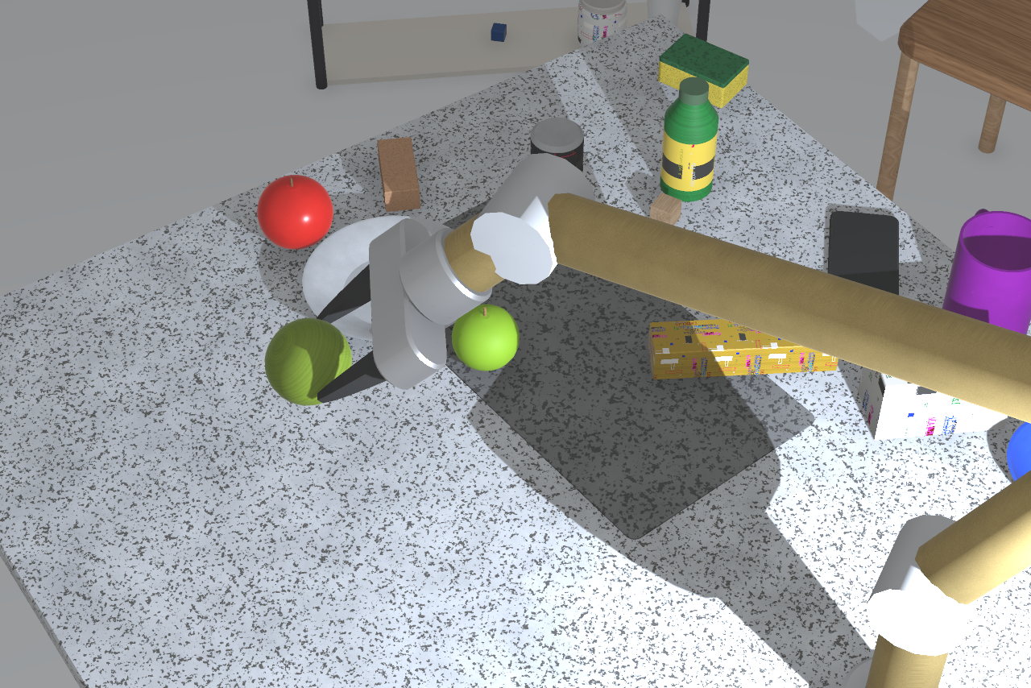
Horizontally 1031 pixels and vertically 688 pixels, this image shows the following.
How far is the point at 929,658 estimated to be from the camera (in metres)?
1.38

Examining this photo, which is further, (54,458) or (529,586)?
(54,458)

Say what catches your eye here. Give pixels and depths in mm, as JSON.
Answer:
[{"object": "box", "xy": [399, 174], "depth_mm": 1921}, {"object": "block", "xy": [666, 209], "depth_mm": 1888}]

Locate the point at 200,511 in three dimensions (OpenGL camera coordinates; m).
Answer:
(-0.284, -0.152, -1.647)

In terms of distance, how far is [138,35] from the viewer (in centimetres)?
333.7

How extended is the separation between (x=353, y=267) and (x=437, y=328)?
16.37 inches

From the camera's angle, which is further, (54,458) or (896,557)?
(54,458)

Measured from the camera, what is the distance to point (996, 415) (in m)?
1.69

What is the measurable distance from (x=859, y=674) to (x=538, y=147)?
2.004 feet

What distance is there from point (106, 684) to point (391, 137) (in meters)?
0.73

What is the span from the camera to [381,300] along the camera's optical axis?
4.802 ft

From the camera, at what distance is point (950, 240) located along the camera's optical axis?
116.17 inches

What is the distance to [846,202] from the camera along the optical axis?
6.330ft

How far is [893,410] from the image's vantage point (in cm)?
167.2

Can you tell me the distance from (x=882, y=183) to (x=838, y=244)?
92.4cm

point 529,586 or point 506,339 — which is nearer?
point 529,586

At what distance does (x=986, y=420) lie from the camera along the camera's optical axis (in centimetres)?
169.7

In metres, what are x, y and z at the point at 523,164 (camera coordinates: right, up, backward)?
(0.006, 0.139, -1.418)
